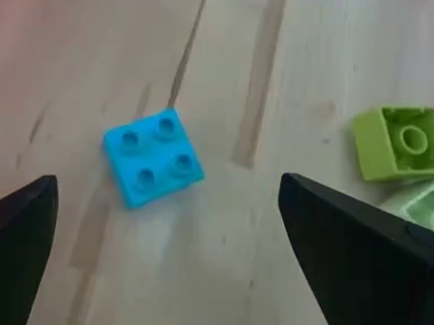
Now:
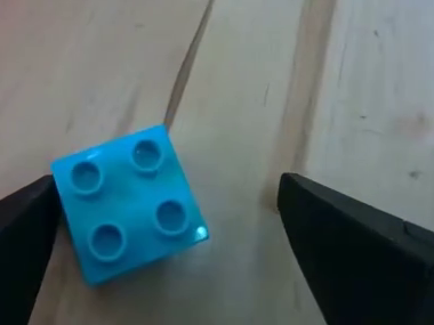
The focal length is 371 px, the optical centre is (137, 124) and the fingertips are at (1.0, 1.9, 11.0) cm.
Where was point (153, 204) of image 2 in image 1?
[172, 156]
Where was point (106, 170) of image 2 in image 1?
[142, 137]
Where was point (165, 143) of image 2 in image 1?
[176, 120]
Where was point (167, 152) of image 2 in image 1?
[178, 126]
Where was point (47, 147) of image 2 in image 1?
[91, 125]
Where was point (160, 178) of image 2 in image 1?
[174, 141]
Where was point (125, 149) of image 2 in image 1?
[153, 124]
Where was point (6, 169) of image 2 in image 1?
[63, 140]
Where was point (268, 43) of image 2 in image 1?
[236, 54]
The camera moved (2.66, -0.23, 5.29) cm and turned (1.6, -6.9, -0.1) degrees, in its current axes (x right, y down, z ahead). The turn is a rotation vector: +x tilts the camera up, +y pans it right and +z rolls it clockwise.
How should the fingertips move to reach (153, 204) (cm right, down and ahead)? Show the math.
Same point in image 1: (172, 156)
Lens distortion: small
Corrected for the turn = (172, 156) rotated by (-1.6, 6.9, 0.1) degrees = (218, 167)
Disparity in x = 218 - 153 = 65 px
Pixels from centre = 218 - 137 = 81 px
Depth = (focal length * move right - pixels from centre * move ahead) / disparity = (371 * 2.66 - 81 * 5.29) / 65 = (986.86 - 428.49) / 65 = 558.37 / 65 = 8.6 cm
Right of the camera = (x - centre x) * depth / focal length = (153 - 137) * 8.6 / 371 = 0.4 cm
Down from the camera = (y - centre y) * depth / focal length = (204 - 124) * 8.6 / 371 = 1.9 cm
From the fingertips = (right, down, depth) - fingertips = (0.4, 1.9, 8.6) - (1.0, 1.9, 11.0) = (-0.6, 0.0, -2.4) cm
If I closed now, would that point be between the fingertips? yes
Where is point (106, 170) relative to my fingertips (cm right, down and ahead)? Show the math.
Same point in image 1: (142, 137)
Lens distortion: small
Corrected for the turn = (142, 137) rotated by (-1.6, 6.9, 0.1) degrees = (187, 148)
Disparity in x = 187 - 106 = 81 px
Pixels from centre = 187 - 137 = 50 px
Depth = (focal length * move right - pixels from centre * move ahead) / disparity = (371 * 2.66 - 50 * 5.29) / 81 = (986.86 - 264.5) / 81 = 722.36 / 81 = 8.9 cm
Right of the camera = (x - centre x) * depth / focal length = (106 - 137) * 8.9 / 371 = -0.7 cm
Down from the camera = (y - centre y) * depth / focal length = (170 - 124) * 8.9 / 371 = 1.1 cm
From the fingertips = (right, down, depth) - fingertips = (-0.7, 1.1, 8.9) - (1.0, 1.9, 11.0) = (-1.7, -0.8, -2.1) cm
If I closed now, would that point be between the fingertips? maybe
